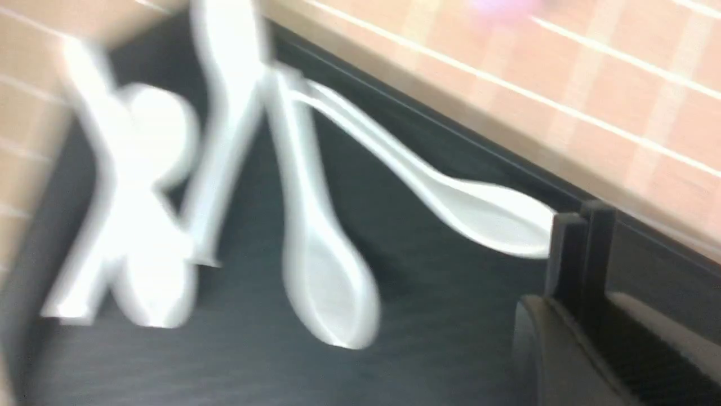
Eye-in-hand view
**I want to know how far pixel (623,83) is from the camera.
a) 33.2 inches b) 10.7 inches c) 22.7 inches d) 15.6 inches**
b

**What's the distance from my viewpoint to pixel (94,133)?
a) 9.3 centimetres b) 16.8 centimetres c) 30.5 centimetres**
c

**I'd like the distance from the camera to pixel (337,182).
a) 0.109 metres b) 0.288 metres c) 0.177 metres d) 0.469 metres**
b

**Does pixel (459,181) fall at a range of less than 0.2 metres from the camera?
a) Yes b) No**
b

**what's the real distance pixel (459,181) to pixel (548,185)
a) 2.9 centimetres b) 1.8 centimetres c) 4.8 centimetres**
c

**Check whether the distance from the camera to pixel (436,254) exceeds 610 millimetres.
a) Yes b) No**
b

